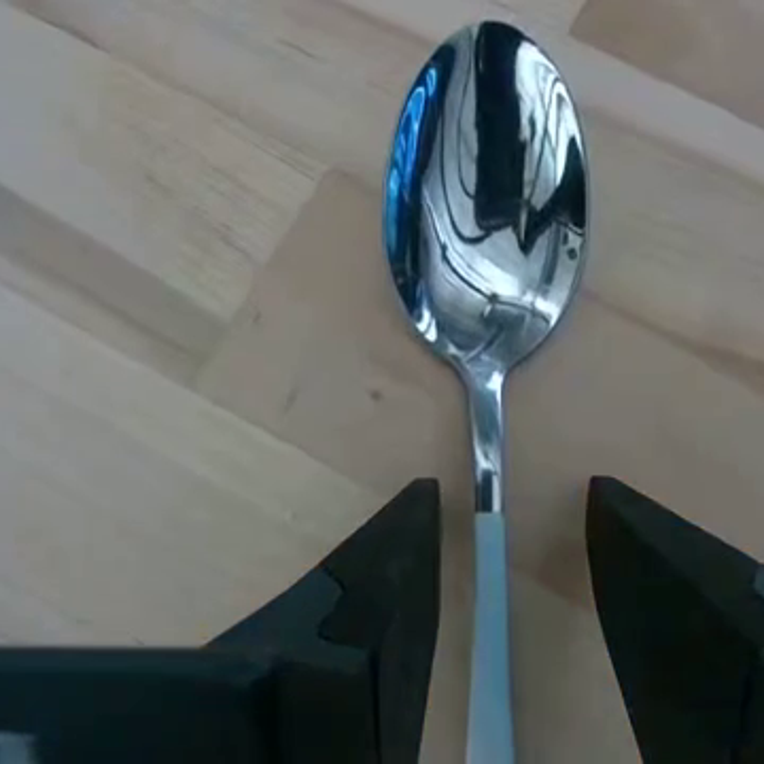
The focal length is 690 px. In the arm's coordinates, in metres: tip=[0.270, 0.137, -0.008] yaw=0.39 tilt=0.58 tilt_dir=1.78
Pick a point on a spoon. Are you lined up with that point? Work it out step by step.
Spoon: at (487, 172)
Where the gripper would land: (502, 508)
Gap right in the image ~ -0.004 m
Gap up in the image ~ 0.053 m
Image right, in the arm's axes = (cos(yaw), sin(yaw)) = (cos(0.39), sin(0.39)) = (0.925, 0.380)
Image up, in the arm's axes = (-sin(yaw), cos(yaw)) = (-0.380, 0.925)
Move = gap right * image right + gap up * image up = -0.004 * (0.925, 0.380) + 0.053 * (-0.380, 0.925) = (-0.024, 0.048) m
New position = tip + move = (0.270, 0.137) + (-0.024, 0.048) = (0.246, 0.185) m
Length of the move = sqrt((-0.024)**2 + 0.048**2) = 0.054 m
Lined up (within 0.02 m)? 0.054 >= 0.02, so no
